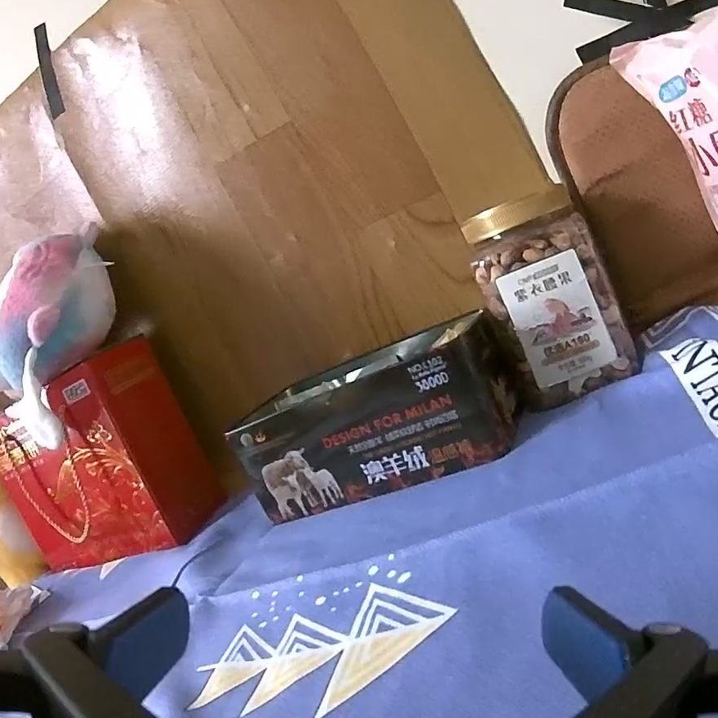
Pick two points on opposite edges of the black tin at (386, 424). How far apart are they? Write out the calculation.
True size ≈ 21.0 cm
Endpoints: (251, 480), (511, 373)
Size in pixels = √((511 - 251)² + (480 - 373)²) = 281 px
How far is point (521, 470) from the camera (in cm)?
35.7
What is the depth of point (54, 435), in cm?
49.8
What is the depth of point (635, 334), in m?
0.472
